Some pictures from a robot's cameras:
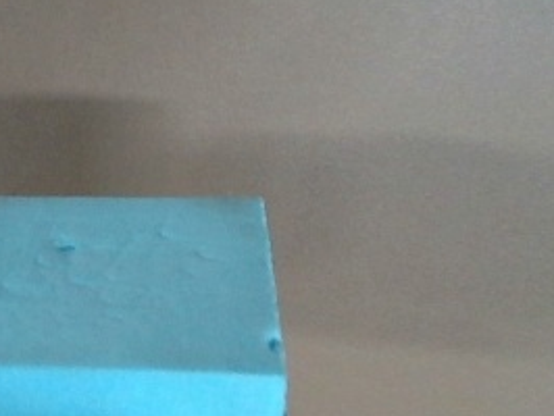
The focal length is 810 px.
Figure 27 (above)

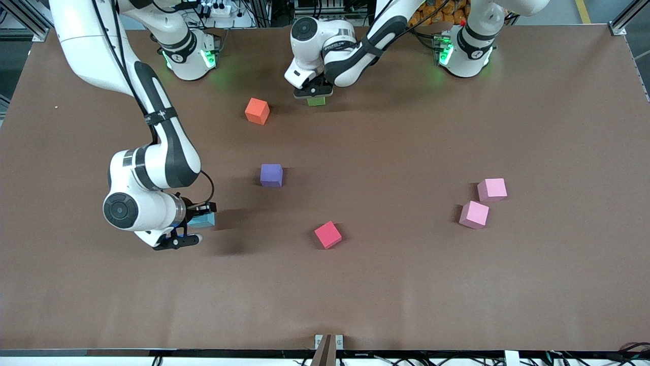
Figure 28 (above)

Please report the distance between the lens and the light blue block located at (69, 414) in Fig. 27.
Approximately 10.6 cm
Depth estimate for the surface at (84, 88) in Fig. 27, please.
Approximately 22.6 cm
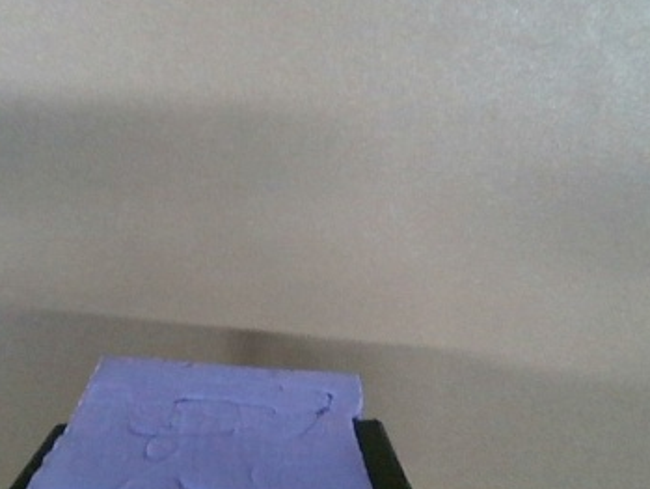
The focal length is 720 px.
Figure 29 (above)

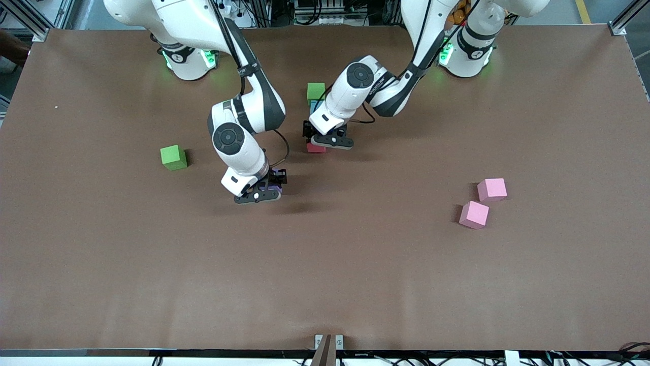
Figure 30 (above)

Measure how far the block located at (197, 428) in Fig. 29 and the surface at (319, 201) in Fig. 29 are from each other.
Approximately 9.0 cm
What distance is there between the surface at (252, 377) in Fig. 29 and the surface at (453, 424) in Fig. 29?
Approximately 9.0 cm
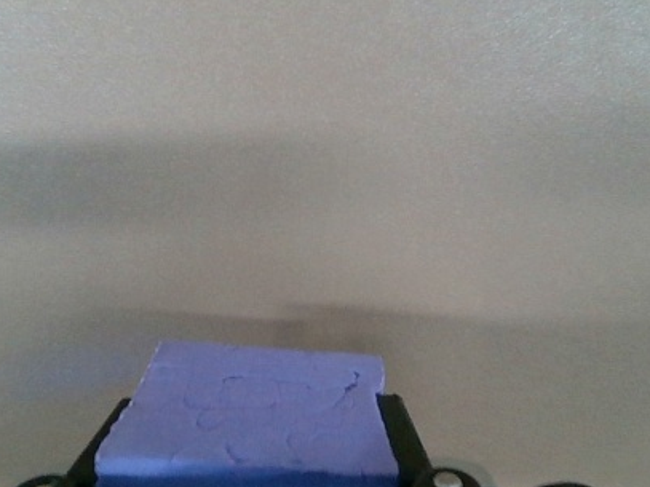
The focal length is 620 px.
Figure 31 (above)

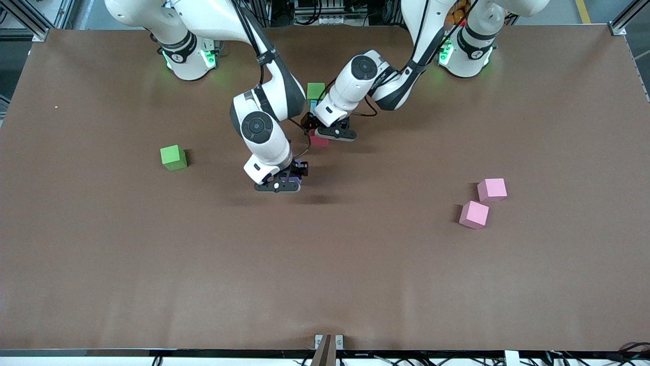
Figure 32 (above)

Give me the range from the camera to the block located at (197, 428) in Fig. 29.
Approximately 13.7 cm
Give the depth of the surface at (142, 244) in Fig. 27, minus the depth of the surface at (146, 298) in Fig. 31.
-9.1 cm
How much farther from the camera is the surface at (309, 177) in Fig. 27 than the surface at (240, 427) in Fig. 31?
11.4 cm
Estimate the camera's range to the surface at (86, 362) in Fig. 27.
Approximately 10.5 cm
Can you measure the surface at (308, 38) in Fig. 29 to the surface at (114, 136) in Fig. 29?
Approximately 6.3 cm
